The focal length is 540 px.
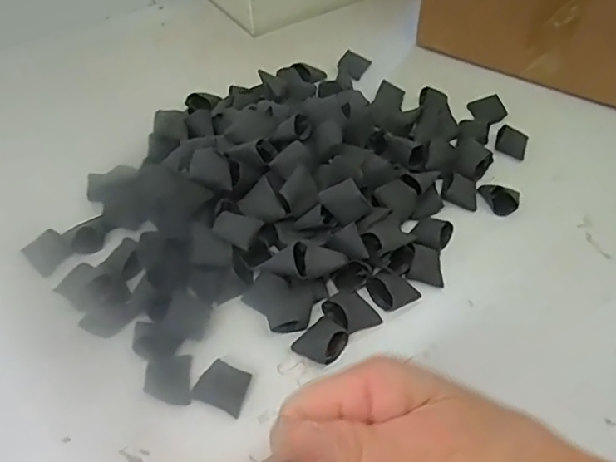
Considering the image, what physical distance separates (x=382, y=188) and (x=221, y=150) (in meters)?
0.164

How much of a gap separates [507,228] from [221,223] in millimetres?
285

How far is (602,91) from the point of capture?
679 mm

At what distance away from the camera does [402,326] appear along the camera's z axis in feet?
1.574

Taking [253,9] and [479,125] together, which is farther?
[253,9]

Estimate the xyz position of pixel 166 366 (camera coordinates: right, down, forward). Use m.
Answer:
(-0.116, 0.111, 0.445)

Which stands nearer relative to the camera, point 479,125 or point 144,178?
point 144,178

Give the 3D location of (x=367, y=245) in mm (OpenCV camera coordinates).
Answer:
(54, 13, 491)

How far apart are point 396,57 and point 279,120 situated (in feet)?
0.876

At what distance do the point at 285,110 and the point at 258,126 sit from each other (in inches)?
1.98

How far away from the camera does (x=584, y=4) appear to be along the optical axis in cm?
62.1

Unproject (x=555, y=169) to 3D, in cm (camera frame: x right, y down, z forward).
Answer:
(27.2, -6.7, 59.7)

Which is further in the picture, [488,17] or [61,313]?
[488,17]

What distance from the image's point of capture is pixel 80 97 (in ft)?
2.125

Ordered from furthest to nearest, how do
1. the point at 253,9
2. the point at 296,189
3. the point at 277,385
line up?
the point at 253,9, the point at 296,189, the point at 277,385

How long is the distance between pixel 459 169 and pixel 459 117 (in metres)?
0.126

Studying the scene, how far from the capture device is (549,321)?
1.605 feet

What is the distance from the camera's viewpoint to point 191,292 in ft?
1.580

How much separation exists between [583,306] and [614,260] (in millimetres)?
68

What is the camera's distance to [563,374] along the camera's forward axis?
46.2 cm

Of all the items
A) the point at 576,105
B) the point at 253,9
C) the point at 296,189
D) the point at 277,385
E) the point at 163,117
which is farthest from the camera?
the point at 253,9

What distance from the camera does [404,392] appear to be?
7.65 inches

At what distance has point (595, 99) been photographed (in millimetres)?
684
